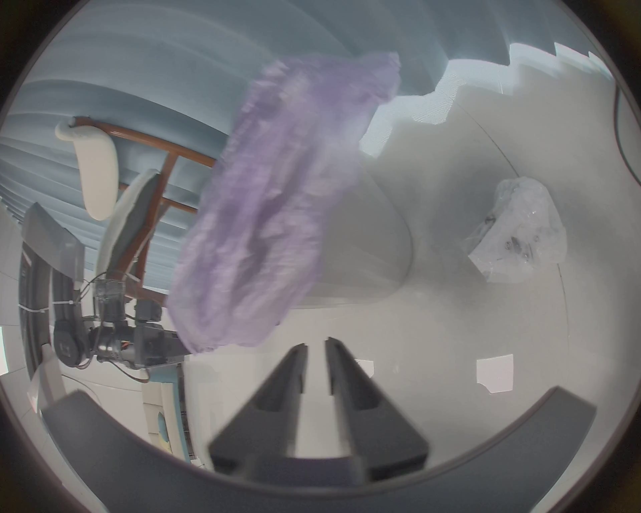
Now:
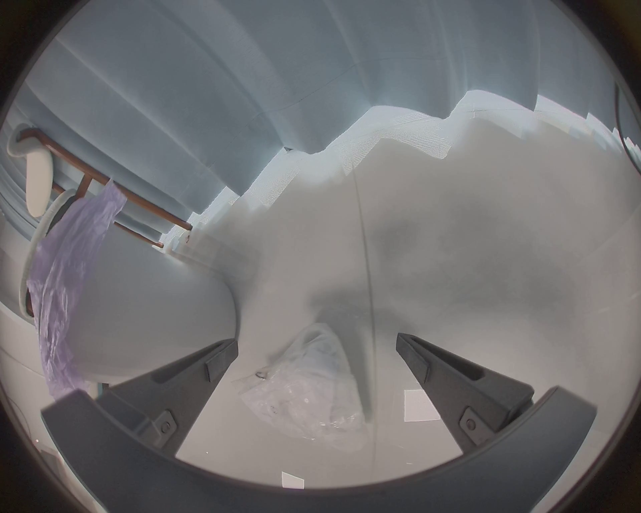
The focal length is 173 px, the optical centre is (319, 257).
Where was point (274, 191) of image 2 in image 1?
[392, 131]
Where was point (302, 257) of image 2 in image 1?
[454, 165]
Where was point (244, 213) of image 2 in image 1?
[365, 155]
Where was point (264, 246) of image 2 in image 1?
[408, 169]
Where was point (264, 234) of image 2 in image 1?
[402, 161]
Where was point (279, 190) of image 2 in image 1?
[398, 130]
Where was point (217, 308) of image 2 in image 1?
[390, 218]
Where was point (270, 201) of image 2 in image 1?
[392, 139]
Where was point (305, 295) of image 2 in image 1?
[471, 188]
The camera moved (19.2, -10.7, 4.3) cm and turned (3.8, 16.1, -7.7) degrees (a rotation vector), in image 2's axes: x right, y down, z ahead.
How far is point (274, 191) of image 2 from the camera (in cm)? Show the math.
Same point in image 1: (392, 131)
Lens distortion: too large to triangulate
Depth by eye ≈ 33.3 cm
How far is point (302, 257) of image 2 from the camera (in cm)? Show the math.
Same point in image 1: (454, 165)
Lens distortion: too large to triangulate
Depth by eye ≈ 24.0 cm
